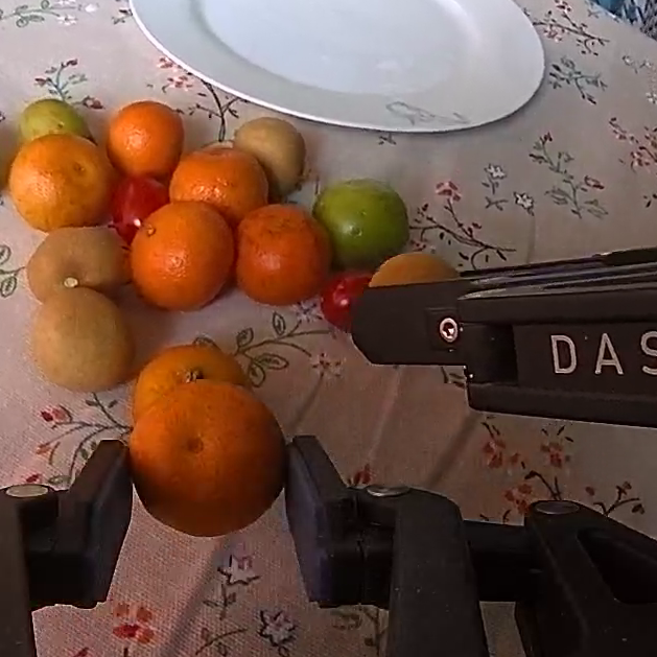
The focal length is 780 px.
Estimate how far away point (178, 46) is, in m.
0.320
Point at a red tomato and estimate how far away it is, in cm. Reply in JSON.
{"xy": [140, 195], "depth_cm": 25.2}
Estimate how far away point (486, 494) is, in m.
0.204
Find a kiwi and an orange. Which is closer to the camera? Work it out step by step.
Kiwi: at (76, 257), depth: about 22.3 cm
Orange: at (204, 460), depth: about 13.9 cm
Compare the depths: 13.9 < 22.3
Answer: orange
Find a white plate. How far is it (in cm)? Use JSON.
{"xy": [326, 21], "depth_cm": 36.6}
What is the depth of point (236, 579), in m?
0.181
